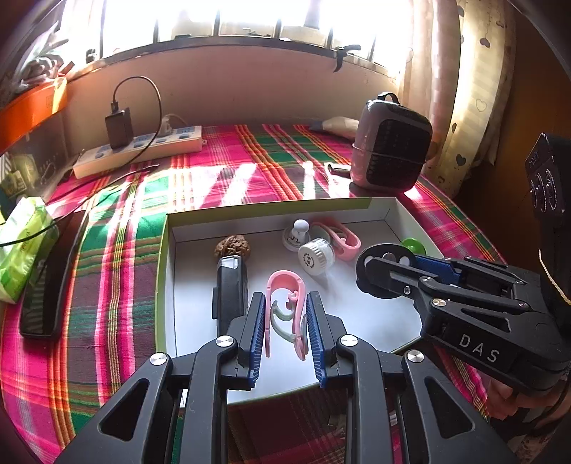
> If you removed whichever of the charger or the white jar is further left in the image, which would remain?
the white jar
> A slot cut to match the width of the grey heater is used for the white jar. Is the slot too narrow or too wide for it?
too wide
> If a fog effect that thickens with distance were added to this image, which of the charger or the black disc would look more washed out?
the charger
> A curtain drawn across the picture starting from the right side would cover which first, the white knob or the grey heater?
the grey heater
> If both were identical tools, which would look larger to this wrist camera, the grey heater or the pink clip?
the pink clip
> Suppose a light puff of air blows the grey heater slightly toward the camera's left. Do the grey heater and the white knob end up closer together or further apart?
closer together
